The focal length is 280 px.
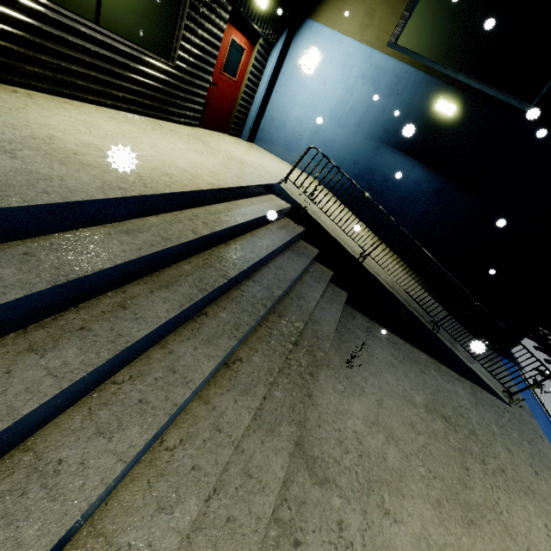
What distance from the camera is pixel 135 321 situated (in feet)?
6.86

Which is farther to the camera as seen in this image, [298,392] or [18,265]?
[298,392]

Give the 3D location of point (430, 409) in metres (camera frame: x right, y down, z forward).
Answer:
(2.47, 2.13, 4.39)

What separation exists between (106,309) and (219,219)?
6.38 feet

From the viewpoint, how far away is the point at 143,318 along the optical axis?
2141mm

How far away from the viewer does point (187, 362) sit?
90.6 inches

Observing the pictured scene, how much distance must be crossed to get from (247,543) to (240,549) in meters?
0.06

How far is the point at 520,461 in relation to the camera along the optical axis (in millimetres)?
4301

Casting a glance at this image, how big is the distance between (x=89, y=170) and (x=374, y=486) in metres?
4.29

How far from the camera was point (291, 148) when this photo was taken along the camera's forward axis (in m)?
8.83

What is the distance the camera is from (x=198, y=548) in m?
1.79

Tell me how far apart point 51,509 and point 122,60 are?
5.75 meters

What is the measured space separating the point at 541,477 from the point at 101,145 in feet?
25.3

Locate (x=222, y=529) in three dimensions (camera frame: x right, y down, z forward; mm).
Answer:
(-368, 1770, 1917)

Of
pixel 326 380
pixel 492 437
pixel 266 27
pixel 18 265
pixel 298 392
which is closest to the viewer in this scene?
pixel 18 265

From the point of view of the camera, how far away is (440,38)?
6.82m

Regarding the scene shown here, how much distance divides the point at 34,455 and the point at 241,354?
1760mm

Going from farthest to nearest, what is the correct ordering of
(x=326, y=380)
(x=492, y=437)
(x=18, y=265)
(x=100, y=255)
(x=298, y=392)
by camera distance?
1. (x=492, y=437)
2. (x=326, y=380)
3. (x=298, y=392)
4. (x=100, y=255)
5. (x=18, y=265)

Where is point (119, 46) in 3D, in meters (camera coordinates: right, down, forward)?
(-2.44, -3.57, 4.31)

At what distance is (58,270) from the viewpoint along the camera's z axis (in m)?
1.82

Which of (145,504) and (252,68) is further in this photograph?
(252,68)

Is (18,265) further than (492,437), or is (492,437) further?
(492,437)

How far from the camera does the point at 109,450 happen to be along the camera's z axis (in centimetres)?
160
